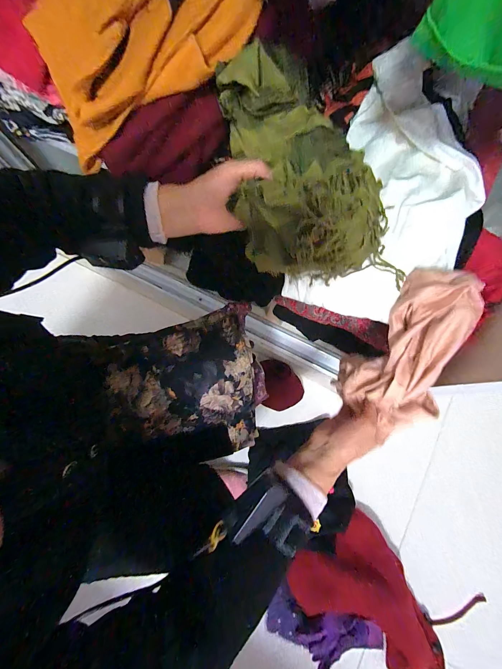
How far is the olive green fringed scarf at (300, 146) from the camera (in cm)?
29.9
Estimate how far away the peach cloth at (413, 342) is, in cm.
34.4
